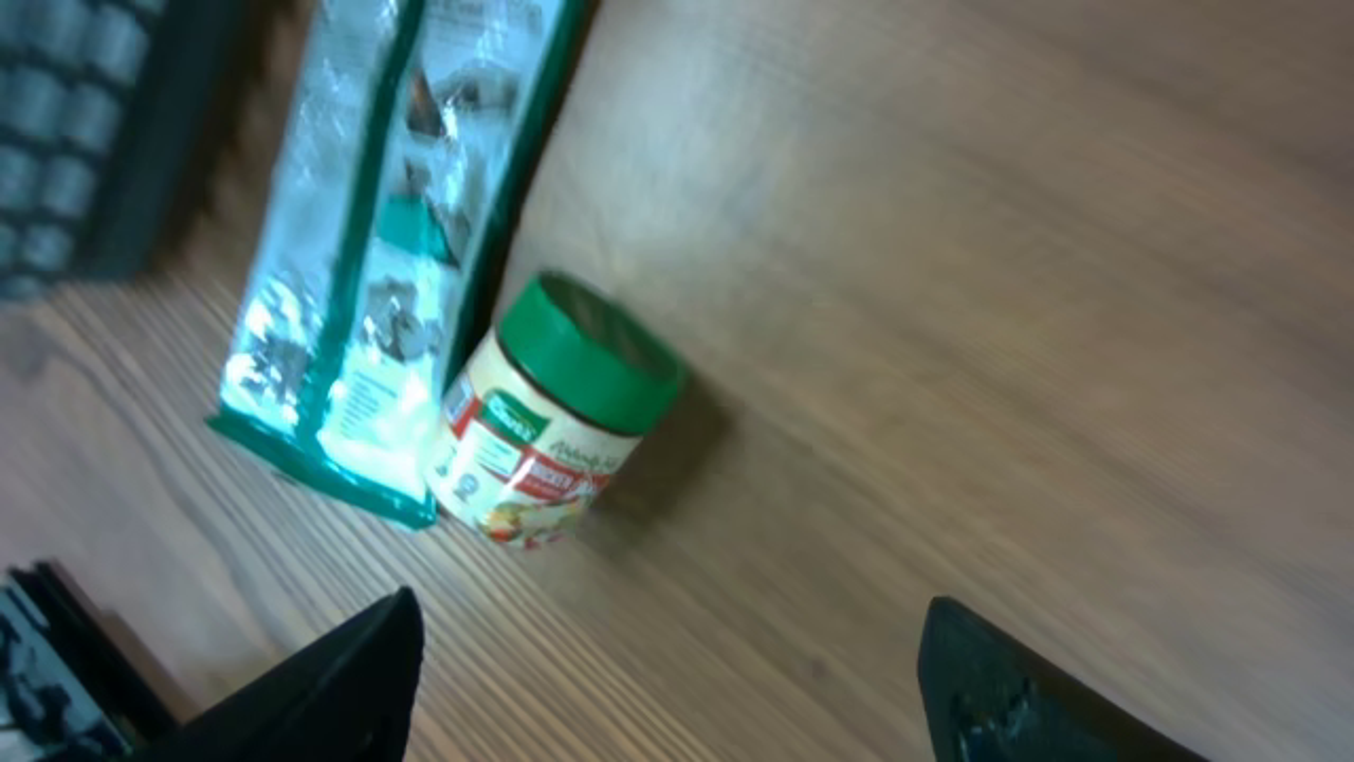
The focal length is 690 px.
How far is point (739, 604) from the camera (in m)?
0.271
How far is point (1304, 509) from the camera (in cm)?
20.8
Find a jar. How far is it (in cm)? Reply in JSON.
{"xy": [565, 388], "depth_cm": 22.0}
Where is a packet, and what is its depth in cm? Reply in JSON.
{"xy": [430, 87], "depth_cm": 28.8}
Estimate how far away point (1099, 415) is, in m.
0.226
